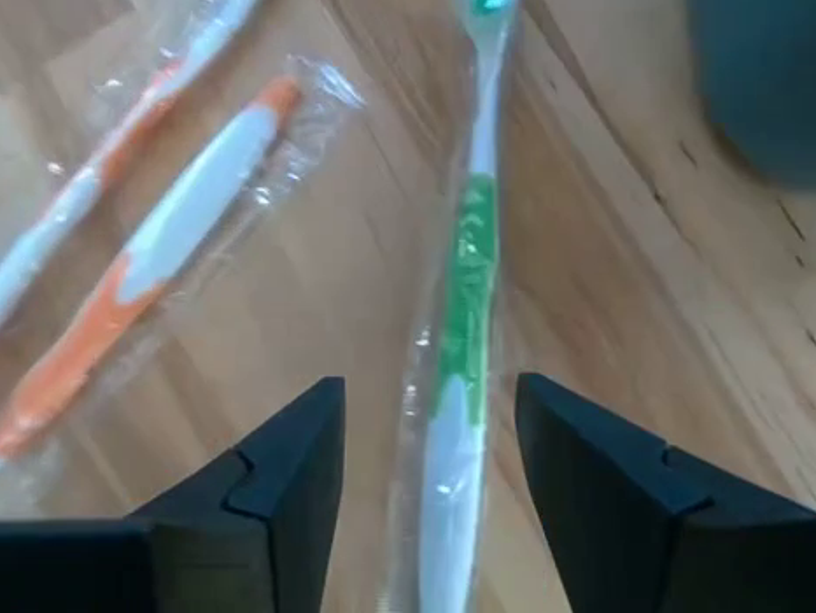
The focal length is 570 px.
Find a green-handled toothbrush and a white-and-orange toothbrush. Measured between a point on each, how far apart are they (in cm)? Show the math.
Green-handled toothbrush: pixel (498, 16), depth: about 14.4 cm
White-and-orange toothbrush: pixel (186, 216), depth: about 14.2 cm
Difference across the image: about 9.4 cm
Depth difference = 14.4 - 14.2 = 0.2 cm
Distance = sqrt(difference across the image^2 + depth difference^2) = sqrt(9.4^2 + 0.2^2) = 9.4 cm
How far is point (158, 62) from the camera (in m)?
0.152
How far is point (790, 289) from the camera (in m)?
0.142
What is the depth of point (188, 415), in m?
0.144
